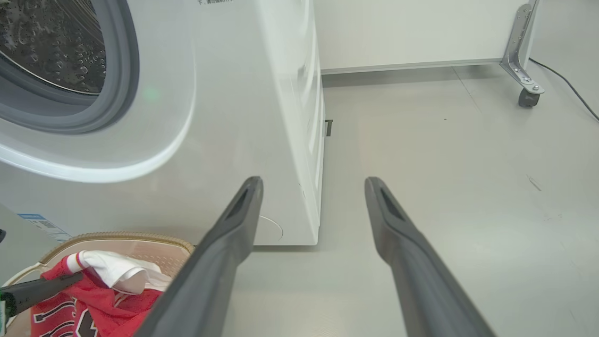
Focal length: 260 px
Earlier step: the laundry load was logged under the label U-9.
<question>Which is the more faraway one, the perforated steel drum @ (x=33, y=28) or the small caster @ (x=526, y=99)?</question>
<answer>The small caster.</answer>
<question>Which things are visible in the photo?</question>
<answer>A washing machine, a container holding red and white fabric, a caster, a dark cable and two grey gripper fingers are visible.</answer>
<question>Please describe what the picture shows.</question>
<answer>The picture shows two grey gripper fingers above a pale floor, with a white front-loading washing machine and a container of red and white fabric on the left.</answer>
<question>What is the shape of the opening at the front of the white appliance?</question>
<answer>The opening is round.</answer>
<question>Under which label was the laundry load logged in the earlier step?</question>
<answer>The laundry load was logged under the label U-9.</answer>
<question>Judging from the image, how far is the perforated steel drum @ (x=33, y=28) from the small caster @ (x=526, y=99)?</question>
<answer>Approximately 106.2 centimeters.</answer>
